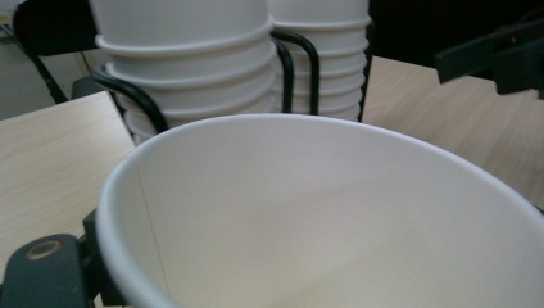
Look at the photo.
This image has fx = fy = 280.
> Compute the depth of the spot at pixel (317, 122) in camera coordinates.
Somewhere near 9 centimeters.
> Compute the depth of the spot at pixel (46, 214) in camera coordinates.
Somewhere near 23 centimeters.
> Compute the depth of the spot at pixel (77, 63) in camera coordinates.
Somewhere near 129 centimeters.
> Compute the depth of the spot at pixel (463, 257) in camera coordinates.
Somewhere near 7 centimeters.
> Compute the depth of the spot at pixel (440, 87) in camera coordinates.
Somewhere near 42 centimeters.
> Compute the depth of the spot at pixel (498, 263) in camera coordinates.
Somewhere near 6 centimeters.
